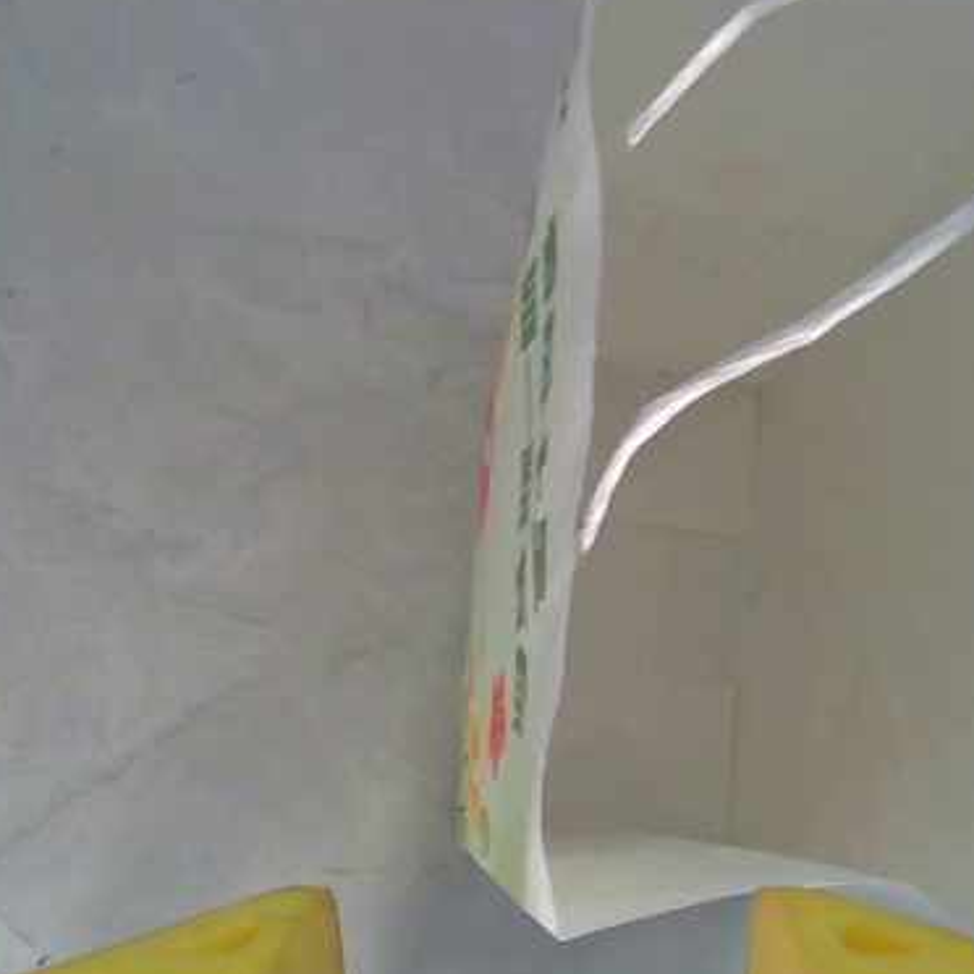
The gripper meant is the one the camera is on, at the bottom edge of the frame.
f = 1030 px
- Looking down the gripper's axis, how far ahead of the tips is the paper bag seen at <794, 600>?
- about 11.4 in
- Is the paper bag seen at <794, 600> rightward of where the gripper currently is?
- yes
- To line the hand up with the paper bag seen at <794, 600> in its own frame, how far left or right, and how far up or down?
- 4.0 in to the right, 4.8 in down
